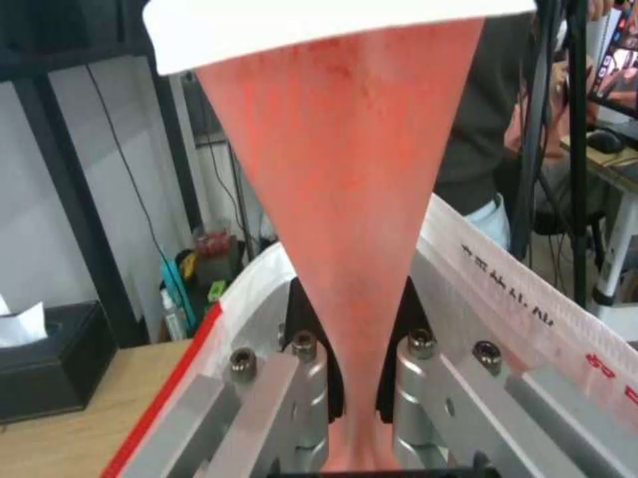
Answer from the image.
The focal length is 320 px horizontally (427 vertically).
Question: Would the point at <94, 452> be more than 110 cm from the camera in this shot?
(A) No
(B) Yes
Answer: A

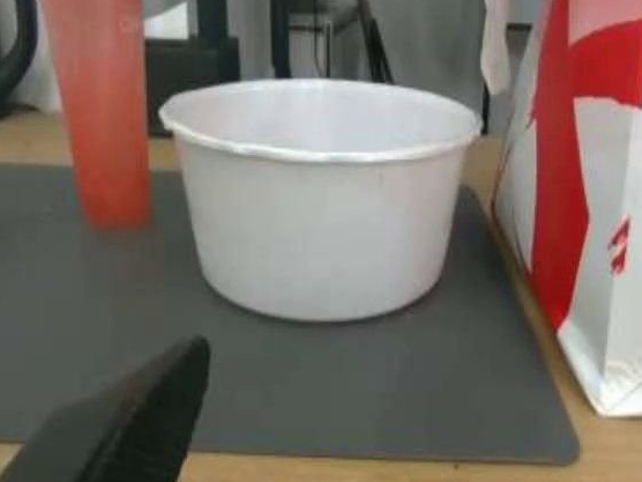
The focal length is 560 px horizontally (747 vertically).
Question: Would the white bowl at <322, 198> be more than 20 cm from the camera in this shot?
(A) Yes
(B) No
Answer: A

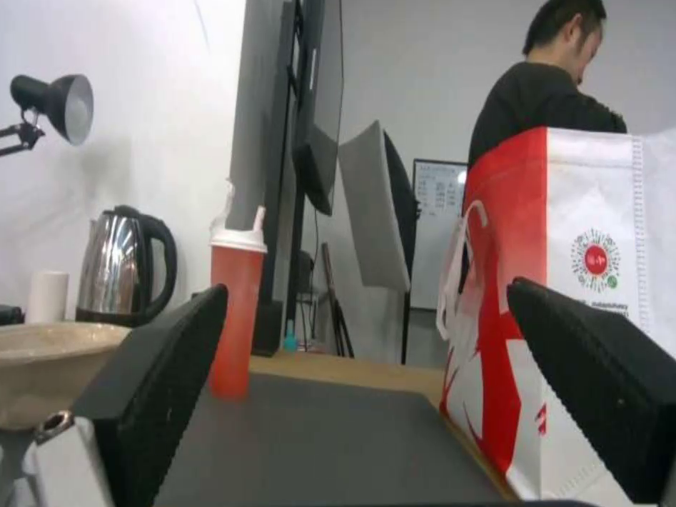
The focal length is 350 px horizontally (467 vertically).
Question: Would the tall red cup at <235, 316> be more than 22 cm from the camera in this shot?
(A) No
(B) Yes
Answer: B

